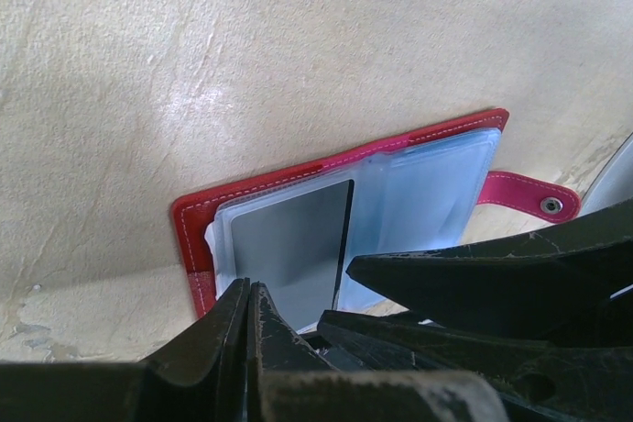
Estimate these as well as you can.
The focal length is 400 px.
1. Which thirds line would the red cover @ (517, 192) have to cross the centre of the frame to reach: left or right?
Left
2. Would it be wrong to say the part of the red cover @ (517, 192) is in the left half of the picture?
Yes
